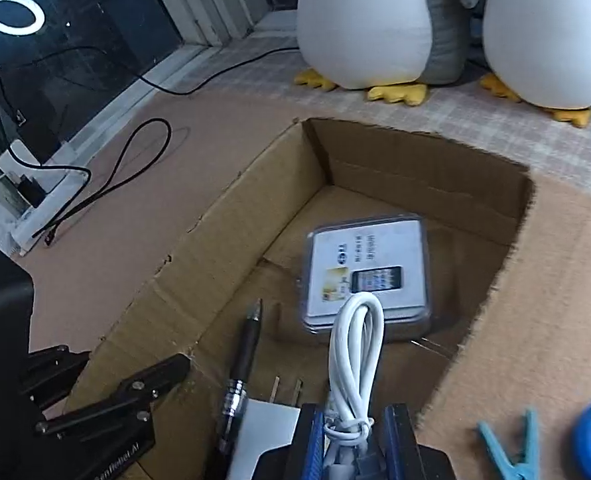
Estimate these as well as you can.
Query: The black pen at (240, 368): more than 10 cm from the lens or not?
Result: yes
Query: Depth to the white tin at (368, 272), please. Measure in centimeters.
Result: ~21.7 cm
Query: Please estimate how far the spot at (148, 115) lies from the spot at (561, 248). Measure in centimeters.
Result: ~54.2 cm
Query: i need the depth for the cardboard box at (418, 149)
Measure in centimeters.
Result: ~23.3 cm
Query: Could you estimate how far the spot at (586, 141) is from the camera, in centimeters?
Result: ~26.6 cm
